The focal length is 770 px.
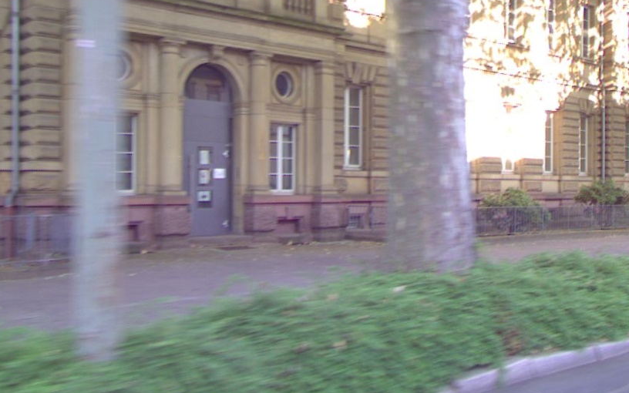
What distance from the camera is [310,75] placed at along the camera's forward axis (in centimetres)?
1916

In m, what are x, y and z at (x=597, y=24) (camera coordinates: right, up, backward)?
(11.02, 6.46, -29.54)

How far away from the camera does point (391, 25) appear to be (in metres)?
6.83

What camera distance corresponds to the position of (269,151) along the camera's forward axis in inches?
724

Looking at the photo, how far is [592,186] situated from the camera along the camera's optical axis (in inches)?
1003

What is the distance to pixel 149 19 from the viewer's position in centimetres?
1586

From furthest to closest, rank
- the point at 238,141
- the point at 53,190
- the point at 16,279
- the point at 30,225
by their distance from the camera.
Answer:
the point at 238,141 → the point at 53,190 → the point at 30,225 → the point at 16,279

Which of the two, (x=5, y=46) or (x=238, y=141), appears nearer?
(x=5, y=46)

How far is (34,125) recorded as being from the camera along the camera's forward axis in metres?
14.7

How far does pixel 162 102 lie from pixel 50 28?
2.65m

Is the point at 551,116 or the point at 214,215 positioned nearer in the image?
the point at 214,215

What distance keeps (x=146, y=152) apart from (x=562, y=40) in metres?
17.8

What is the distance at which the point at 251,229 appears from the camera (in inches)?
698

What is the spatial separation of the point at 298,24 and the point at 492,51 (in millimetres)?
9178

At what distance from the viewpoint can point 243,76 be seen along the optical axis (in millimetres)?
17811

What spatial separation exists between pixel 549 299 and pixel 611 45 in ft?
83.9

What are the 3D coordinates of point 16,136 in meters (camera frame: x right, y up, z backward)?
(-5.74, 1.13, -14.85)

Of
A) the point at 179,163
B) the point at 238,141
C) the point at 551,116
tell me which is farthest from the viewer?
the point at 551,116

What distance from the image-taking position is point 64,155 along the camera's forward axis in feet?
49.1

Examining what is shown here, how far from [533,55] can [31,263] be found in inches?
752

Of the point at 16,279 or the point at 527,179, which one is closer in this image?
the point at 16,279

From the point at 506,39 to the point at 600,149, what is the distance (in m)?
7.17

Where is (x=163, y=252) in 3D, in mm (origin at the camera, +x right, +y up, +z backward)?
(-2963, -1050, -15173)
